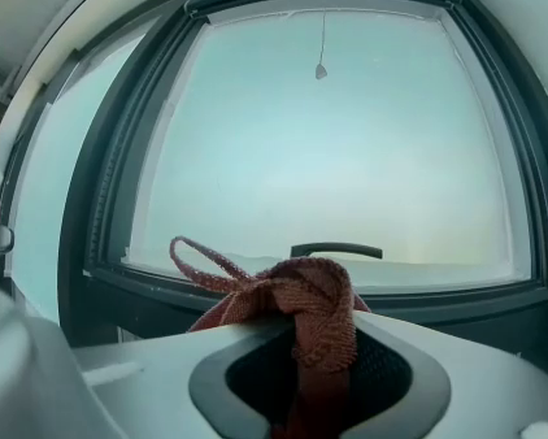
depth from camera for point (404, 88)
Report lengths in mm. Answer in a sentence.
Its depth is about 294 millimeters.
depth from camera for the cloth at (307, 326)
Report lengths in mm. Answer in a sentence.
Its depth is about 78 millimeters.
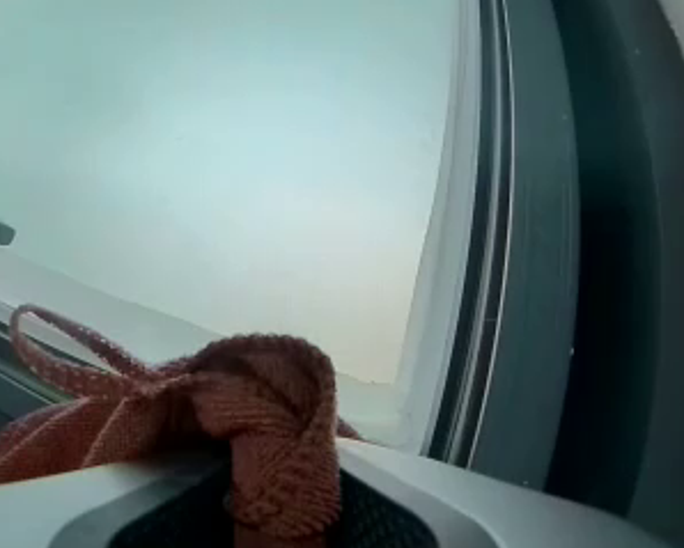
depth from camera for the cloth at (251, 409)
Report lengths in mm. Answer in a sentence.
Its depth is about 79 millimeters.
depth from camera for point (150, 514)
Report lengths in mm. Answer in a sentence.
Its depth is about 54 millimeters.
